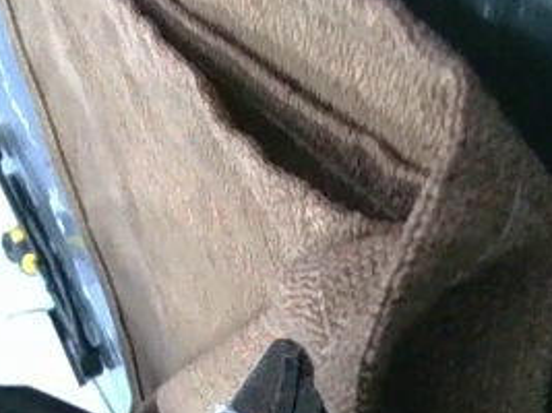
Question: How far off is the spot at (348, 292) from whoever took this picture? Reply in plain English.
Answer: Close to 4.4 in.

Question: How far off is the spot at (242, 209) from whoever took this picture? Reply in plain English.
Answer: Close to 6.5 in.

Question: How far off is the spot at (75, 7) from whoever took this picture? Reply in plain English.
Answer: Close to 8.2 in.

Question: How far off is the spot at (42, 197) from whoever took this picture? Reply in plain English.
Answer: Close to 20.2 in.

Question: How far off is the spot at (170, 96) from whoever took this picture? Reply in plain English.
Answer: Close to 6.9 in.

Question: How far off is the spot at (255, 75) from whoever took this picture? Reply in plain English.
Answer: Close to 5.4 in.

